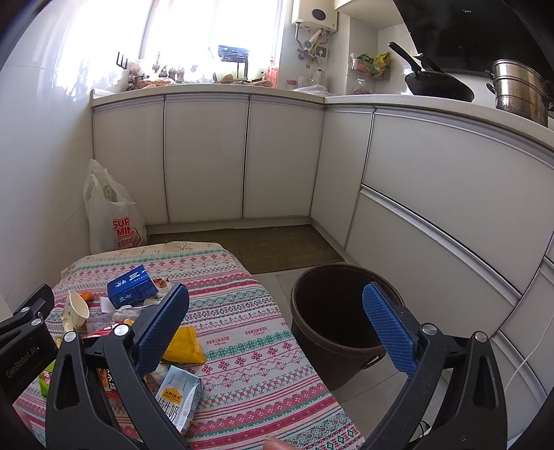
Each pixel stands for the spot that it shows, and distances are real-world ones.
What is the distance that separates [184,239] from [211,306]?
745 mm

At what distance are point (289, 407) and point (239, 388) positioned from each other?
0.079 metres

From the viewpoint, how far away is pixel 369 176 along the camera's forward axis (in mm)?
753

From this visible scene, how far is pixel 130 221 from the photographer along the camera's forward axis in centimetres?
78.9

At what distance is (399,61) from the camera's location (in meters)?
0.937

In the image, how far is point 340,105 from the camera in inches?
33.93

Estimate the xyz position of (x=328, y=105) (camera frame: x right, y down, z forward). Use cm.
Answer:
(25.9, -61.7, 94.5)

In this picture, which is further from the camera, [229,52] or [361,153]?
[229,52]

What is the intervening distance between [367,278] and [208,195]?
2.711ft

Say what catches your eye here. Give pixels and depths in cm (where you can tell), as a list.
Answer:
- milk carton (178, 402)
- wok (436, 84)
- brown bin (332, 322): 57.0 cm
- dark mat (270, 245): 108.5 cm

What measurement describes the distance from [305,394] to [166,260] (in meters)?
0.447

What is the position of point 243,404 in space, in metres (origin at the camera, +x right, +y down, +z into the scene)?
(-0.047, 0.254, 0.222)

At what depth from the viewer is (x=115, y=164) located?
2.550 feet

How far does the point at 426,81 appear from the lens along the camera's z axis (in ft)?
1.716

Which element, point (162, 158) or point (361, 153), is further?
point (162, 158)

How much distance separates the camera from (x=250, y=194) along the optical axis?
109.3 centimetres

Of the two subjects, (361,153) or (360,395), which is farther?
(361,153)

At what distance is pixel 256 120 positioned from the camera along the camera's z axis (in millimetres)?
923
